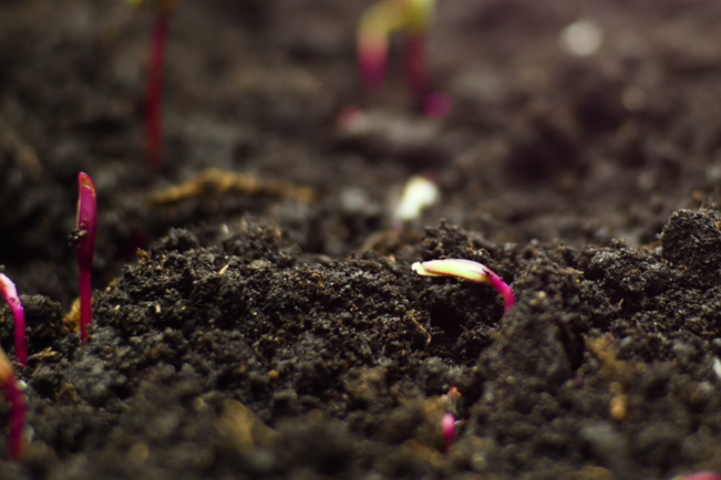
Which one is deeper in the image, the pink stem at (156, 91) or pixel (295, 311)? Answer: the pink stem at (156, 91)
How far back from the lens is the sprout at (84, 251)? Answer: 10.9 centimeters
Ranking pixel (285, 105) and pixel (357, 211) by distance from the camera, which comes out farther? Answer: pixel (285, 105)
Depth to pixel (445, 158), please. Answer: 17.0 centimeters
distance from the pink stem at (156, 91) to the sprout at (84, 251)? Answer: 5.5 centimeters
